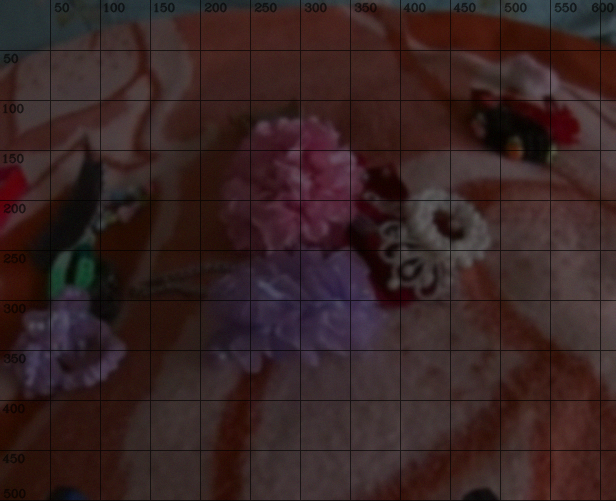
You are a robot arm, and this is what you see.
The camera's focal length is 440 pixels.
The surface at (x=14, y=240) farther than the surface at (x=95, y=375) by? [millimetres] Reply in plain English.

By about 127 mm.

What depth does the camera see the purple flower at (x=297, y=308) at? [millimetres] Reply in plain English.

The camera is 161 mm from the purple flower at (x=297, y=308).

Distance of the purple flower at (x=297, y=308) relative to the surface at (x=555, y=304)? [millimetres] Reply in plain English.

About 141 mm apart.

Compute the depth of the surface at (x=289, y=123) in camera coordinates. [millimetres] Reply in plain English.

It's 269 mm away.

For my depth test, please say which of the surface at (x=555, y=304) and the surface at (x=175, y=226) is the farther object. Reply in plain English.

The surface at (x=175, y=226) is further away.

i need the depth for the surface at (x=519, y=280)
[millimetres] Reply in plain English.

Looks like 229 mm.

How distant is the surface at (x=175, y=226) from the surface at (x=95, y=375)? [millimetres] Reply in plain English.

Approximately 139 mm.

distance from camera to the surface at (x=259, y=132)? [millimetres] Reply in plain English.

About 274 mm from the camera.

